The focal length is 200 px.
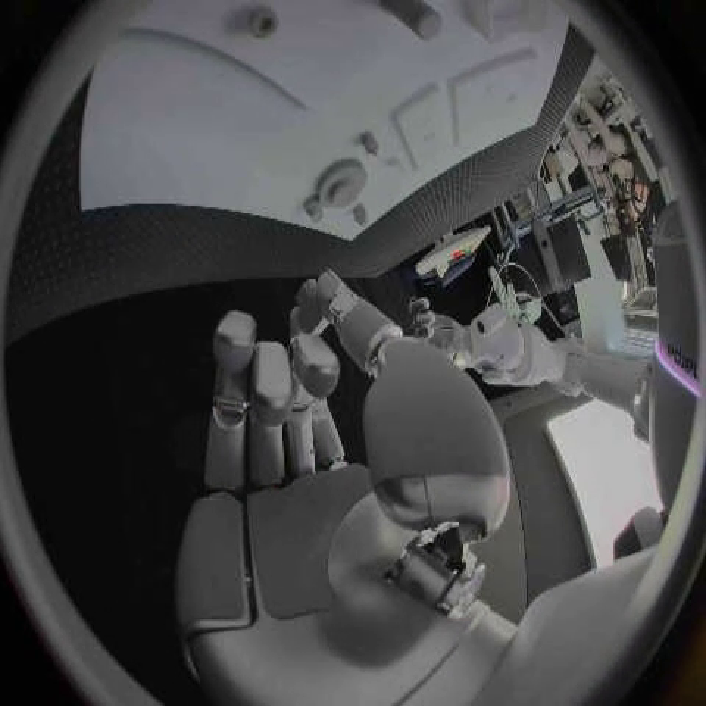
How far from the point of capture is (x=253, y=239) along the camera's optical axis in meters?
0.23

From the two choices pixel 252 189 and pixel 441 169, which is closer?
pixel 252 189

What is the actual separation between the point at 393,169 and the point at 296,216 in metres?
0.14

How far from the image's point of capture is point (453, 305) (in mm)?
2701

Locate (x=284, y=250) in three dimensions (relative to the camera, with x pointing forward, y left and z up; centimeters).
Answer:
(30.0, 10.4, 13.5)

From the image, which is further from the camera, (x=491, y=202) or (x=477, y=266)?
(x=477, y=266)

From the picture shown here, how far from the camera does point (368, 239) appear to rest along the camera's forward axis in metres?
0.42

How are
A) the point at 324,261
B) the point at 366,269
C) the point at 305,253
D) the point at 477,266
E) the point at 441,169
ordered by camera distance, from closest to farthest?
the point at 441,169 → the point at 305,253 → the point at 324,261 → the point at 366,269 → the point at 477,266

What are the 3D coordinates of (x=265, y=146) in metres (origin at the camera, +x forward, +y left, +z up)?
(0.121, 0.068, 0.136)

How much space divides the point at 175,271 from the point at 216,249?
60 millimetres

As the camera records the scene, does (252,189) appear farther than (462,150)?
No

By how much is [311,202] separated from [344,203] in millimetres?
42

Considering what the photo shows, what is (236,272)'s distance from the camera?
0.28 m

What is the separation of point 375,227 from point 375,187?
0.13 meters

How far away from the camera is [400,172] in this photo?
0.23 m

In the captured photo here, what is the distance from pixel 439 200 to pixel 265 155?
0.37 metres

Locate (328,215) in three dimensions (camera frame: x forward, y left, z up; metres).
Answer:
(0.263, 0.028, 0.161)

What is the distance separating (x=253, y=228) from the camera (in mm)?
212

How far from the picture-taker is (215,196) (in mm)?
137

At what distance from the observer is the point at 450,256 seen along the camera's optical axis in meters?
1.43

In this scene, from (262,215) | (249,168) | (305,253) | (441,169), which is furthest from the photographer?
(305,253)

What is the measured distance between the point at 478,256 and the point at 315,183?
3097 millimetres

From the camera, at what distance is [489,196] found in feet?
1.29
